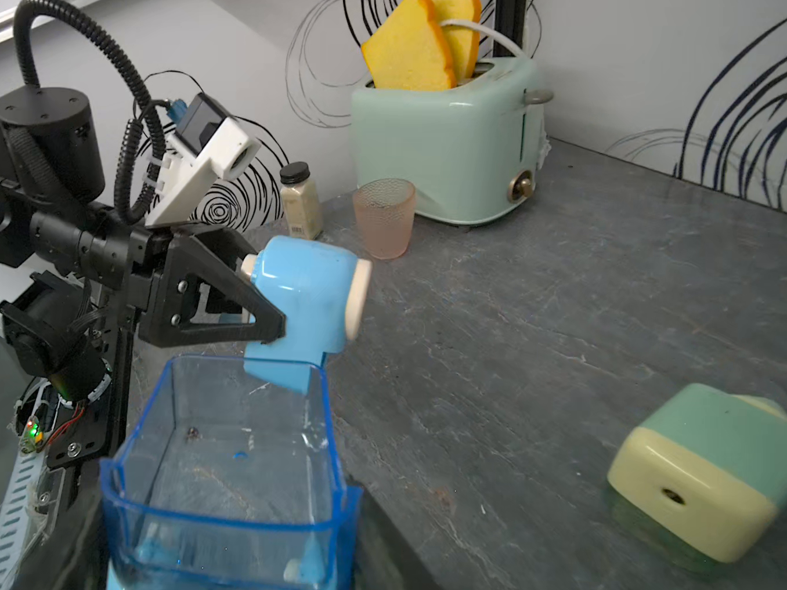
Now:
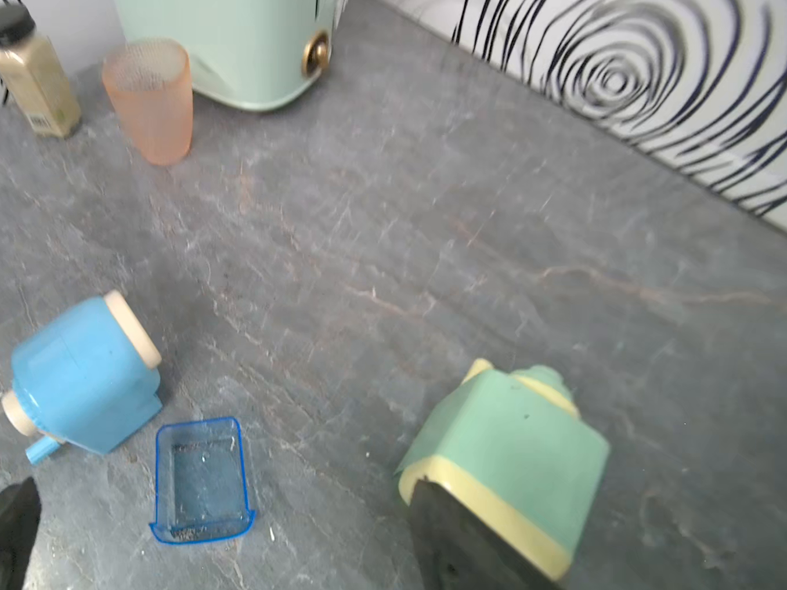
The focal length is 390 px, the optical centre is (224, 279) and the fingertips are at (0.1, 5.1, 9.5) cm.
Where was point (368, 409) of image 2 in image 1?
[578, 441]
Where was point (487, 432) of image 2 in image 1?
[692, 417]
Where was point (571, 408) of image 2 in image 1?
[782, 416]
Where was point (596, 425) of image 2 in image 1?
out of view
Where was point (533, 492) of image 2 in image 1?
[737, 458]
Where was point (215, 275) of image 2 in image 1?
[429, 331]
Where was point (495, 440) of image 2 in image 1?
[699, 422]
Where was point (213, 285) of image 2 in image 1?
[428, 338]
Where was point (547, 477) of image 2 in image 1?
[753, 451]
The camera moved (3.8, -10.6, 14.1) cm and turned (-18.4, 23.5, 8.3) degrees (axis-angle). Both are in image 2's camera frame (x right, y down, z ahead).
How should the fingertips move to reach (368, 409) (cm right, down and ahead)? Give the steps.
Same point in image 1: (578, 441)
Lens distortion: small
Corrected for the turn = (578, 441) rotated by (18.4, -23.5, -8.3) degrees = (352, 259)
Disparity in y = 259 - 409 = -150 px
Pixels from centre = 259 - 279 = -20 px
Depth = (focal length * move down - pixels from centre * move ahead) / disparity = (390 * (-10.6) - (-20) * 14.1) / (-150) = (-4134 - (-282)) / (-150) = -3852 / (-150) = 25.7 cm
Right of the camera ≈ 9.5 cm
Down from the camera ≈ 8.0 cm
Offset = (right, down, depth) - fingertips = (9.5, 8.0, 25.7) - (0.1, 5.1, 9.5) = (9.4, 2.9, 16.2) cm
Between the fingers? no
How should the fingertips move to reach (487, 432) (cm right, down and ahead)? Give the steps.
Same point in image 1: (692, 417)
Lens distortion: small
Corrected for the turn = (692, 417) rotated by (18.4, -23.5, -8.3) degrees = (416, 228)
Disparity in y = 228 - 432 = -204 px
Pixels from centre = 228 - 279 = -51 px
Depth = (focal length * move down - pixels from centre * move ahead) / disparity = (390 * (-10.6) - (-51) * 14.1) / (-204) = (-4134 - (-719.1)) / (-204) = -3414.9 / (-204) = 16.7 cm
Right of the camera ≈ 11.3 cm
Down from the camera ≈ 6.1 cm
Offset = (right, down, depth) - fingertips = (11.3, 6.1, 16.7) - (0.1, 5.1, 9.5) = (11.2, 1.0, 7.2) cm
Between the fingers? no
